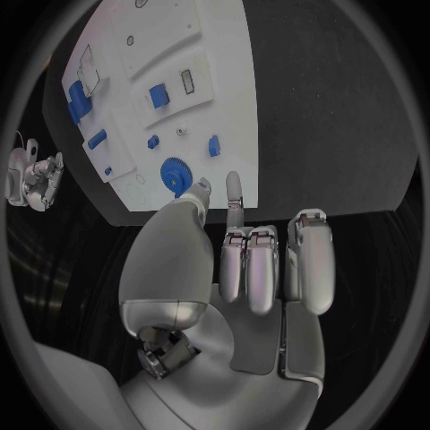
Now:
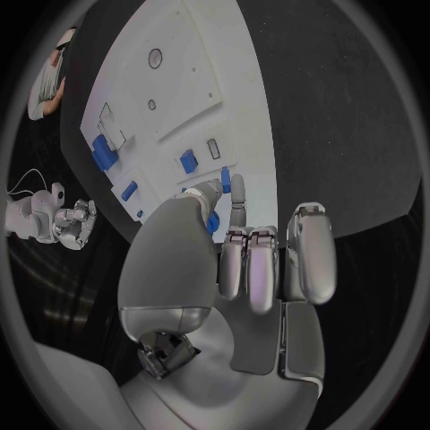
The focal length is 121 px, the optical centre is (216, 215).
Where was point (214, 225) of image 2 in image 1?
[186, 182]
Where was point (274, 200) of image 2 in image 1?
[254, 152]
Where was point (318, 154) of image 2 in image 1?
[306, 105]
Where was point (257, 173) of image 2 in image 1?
[235, 115]
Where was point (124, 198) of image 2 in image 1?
[91, 146]
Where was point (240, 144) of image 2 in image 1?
[217, 79]
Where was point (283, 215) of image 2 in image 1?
[264, 175]
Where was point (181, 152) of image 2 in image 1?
[153, 88]
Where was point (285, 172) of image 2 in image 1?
[268, 119]
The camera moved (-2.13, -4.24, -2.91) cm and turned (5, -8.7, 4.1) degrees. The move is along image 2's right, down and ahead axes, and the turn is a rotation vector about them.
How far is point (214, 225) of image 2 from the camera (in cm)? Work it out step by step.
Match in image 1: (186, 182)
Lens distortion: too large to triangulate
Depth ≈ 23.6 cm
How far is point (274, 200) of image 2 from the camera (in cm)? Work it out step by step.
Match in image 1: (254, 152)
Lens distortion: too large to triangulate
Depth ≈ 18.3 cm
